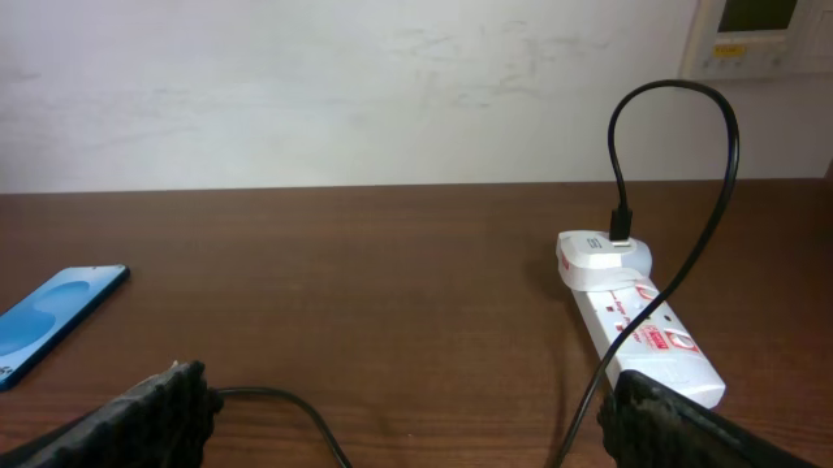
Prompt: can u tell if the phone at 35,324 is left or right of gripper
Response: Left.

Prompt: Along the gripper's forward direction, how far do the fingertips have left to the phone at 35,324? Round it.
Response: About 23 cm.

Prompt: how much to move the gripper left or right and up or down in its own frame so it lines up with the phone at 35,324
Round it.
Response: Left 33 cm / down 15 cm.

